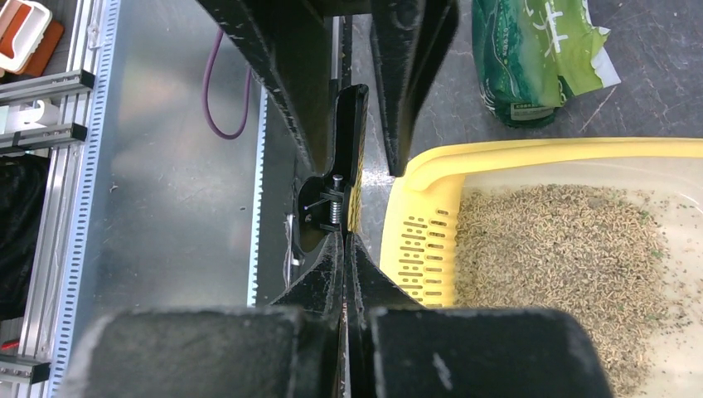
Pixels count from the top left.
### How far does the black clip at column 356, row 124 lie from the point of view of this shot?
About 0.149 m

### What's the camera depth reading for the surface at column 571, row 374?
About 0.030 m

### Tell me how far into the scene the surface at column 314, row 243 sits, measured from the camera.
About 0.161 m

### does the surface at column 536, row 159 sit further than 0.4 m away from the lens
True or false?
False

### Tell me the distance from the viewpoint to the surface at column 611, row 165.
About 0.387 m

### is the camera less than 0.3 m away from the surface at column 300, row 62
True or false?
True

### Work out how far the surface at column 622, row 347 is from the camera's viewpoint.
About 0.378 m

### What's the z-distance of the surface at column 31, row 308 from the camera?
About 0.646 m

